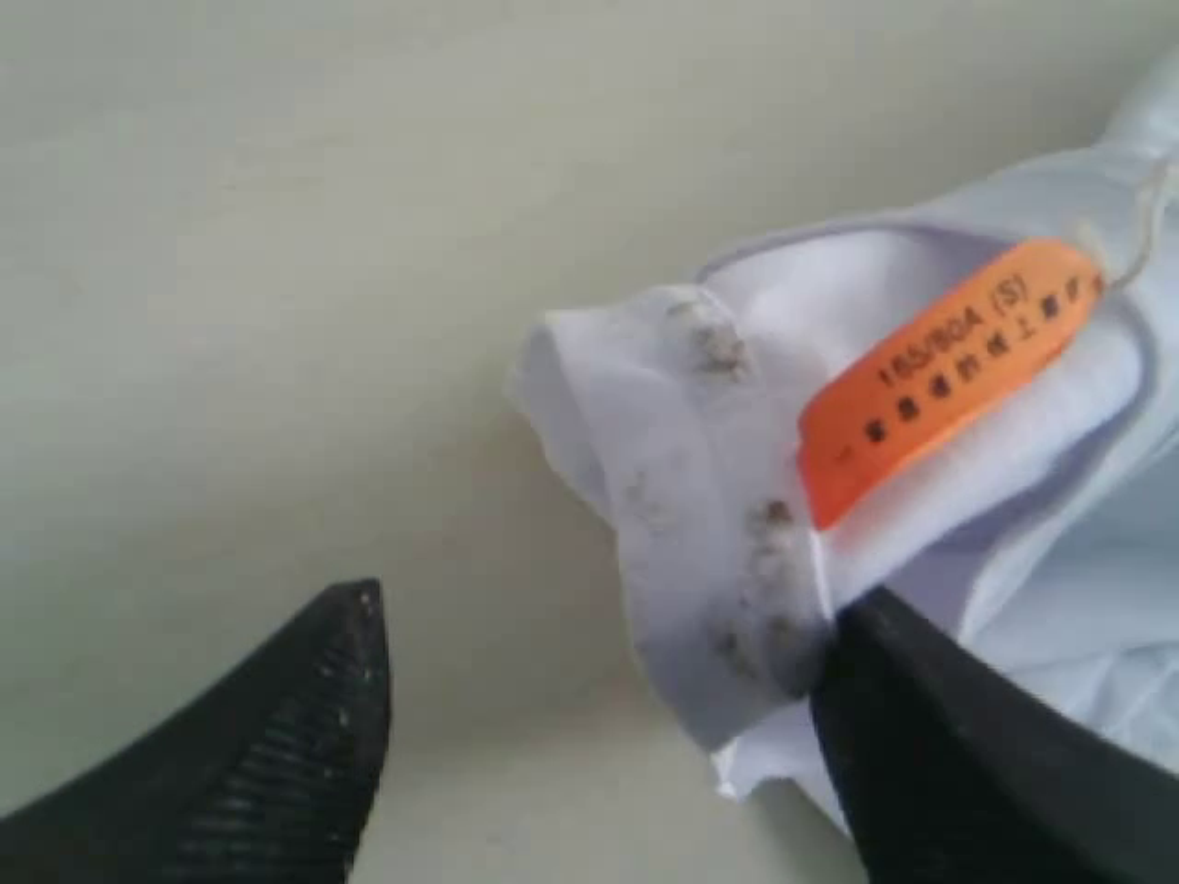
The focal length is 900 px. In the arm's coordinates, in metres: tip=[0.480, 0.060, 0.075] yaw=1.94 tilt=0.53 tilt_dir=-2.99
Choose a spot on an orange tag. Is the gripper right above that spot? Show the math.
Orange tag: at (947, 376)
Going straight down, the gripper lands at: (537, 599)
Error right in the picture: about 0.040 m
Error up in the picture: about 0.033 m
Picture right, in the arm's axes = (cos(yaw), sin(yaw)) = (cos(1.94), sin(1.94)) = (-0.361, 0.933)
Picture up, in the arm's axes = (-sin(yaw), cos(yaw)) = (-0.933, -0.361)
Move = error right * picture right + error up * picture up = 0.040 * (-0.361, 0.933) + 0.033 * (-0.933, -0.361) = (-0.045, 0.025) m
Goal = tip + move = (0.480, 0.060) + (-0.045, 0.025) = (0.435, 0.085) m
Length of the move = sqrt((-0.045)^2 + 0.025^2) = 0.051 m
Lined up (within 0.02 m)? 0.051 >= 0.02, so no
